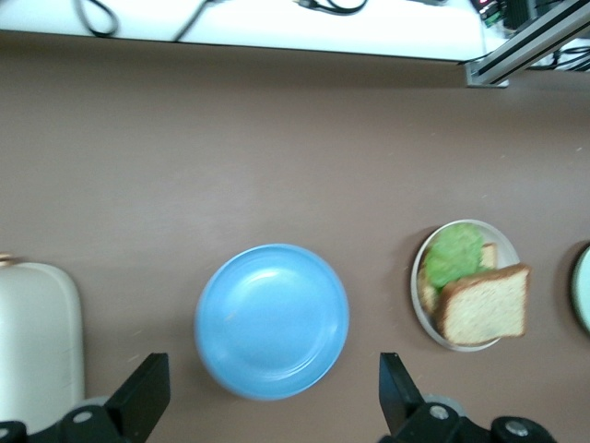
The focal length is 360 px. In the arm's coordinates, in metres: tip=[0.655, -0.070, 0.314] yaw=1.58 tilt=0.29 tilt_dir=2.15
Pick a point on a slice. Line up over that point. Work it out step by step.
Slice: pixel (482, 306)
Spot straight below the gripper: (233, 289)
Gap right in the picture ≈ 0.353 m
Gap up in the picture ≈ -0.036 m
Picture right, in the arm's axes = (cos(yaw), sin(yaw)) = (cos(1.58), sin(1.58)) = (-0.009, 1.000)
Picture up, in the arm's axes = (-sin(yaw), cos(yaw)) = (-1.000, -0.009)
Move = gap right × picture right + gap up × picture up = 0.353 × (-0.009, 1.000) + (-0.036) × (-1.000, -0.009) = (0.033, 0.353) m
Goal = tip + move = (0.655, -0.070) + (0.033, 0.353) = (0.688, 0.283) m
Length of the move = √(0.033² + 0.353²) = 0.355 m
Lined up already (within 0.02 m)? 0.355 ≥ 0.02, so no
